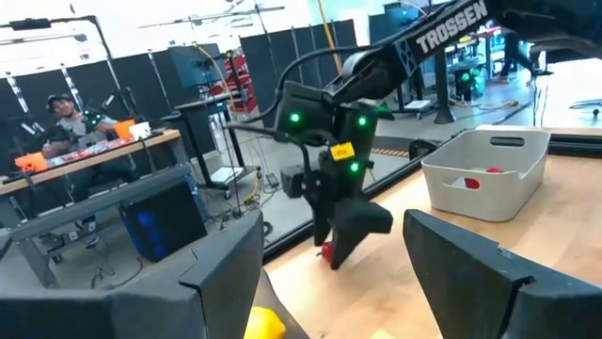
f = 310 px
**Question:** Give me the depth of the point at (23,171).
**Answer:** 2.12 metres

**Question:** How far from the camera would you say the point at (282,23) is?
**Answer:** 4.84 metres

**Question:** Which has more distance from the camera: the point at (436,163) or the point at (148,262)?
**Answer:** The point at (148,262)

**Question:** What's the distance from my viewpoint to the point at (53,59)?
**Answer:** 3.32 metres

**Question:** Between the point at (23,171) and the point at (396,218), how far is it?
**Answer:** 2.67 metres

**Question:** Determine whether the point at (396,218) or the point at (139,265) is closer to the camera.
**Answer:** The point at (396,218)

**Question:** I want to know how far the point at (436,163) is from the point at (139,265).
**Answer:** 2.59 metres

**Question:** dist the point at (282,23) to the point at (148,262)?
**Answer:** 4.02 metres

